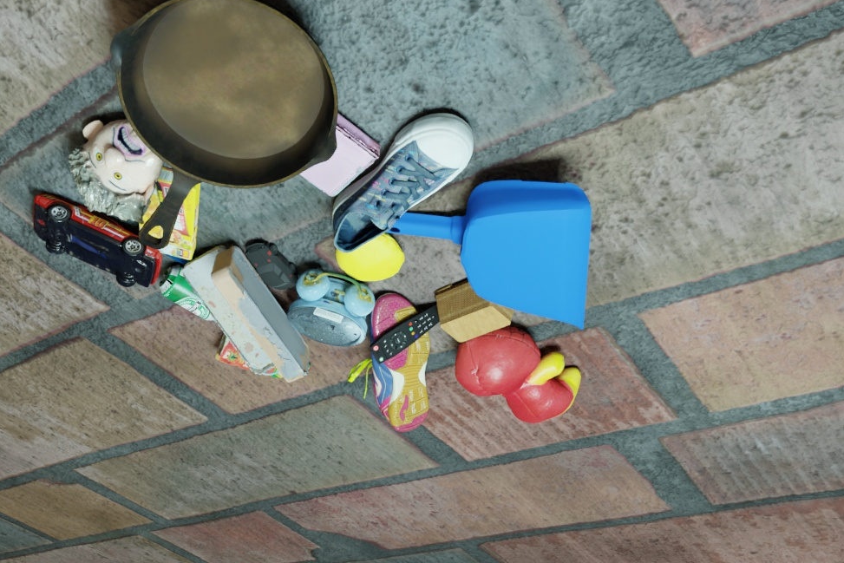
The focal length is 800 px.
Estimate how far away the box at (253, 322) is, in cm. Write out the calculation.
Edge pixels: (207, 251), (296, 380)
Physical span ≈ 22.4 cm
Span in the image = √((296 - 207)² + (380 - 251)²) = 157 px
Depth = focal length × physical span / span in the image = 800 × 22.4 / 157 = 114.1 cm
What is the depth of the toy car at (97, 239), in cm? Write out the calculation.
Edge pixels: (32, 213), (161, 272)
Physical span ≈ 19.6 cm
Span in the image = √((161 - 32)² + (272 - 213)²) = 142 px
Depth = focal length × physical span / span in the image = 800 × 19.6 / 142 = 110.4 cm
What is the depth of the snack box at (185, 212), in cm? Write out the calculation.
Edge pixels: (170, 168), (170, 256)
Physical span ≈ 11.9 cm
Span in the image = 256 - 168 = 88 px
Depth = focal length × physical span / span in the image = 800 × 11.9 / 88 = 108.2 cm
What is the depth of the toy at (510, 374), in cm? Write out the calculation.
Edge pixels: (459, 344), (571, 405)
Physical span ≈ 19.2 cm
Span in the image = √((571 - 459)² + (405 - 344)²) = 128 px
Depth = focal length × physical span / span in the image = 800 × 19.2 / 128 = 120.0 cm
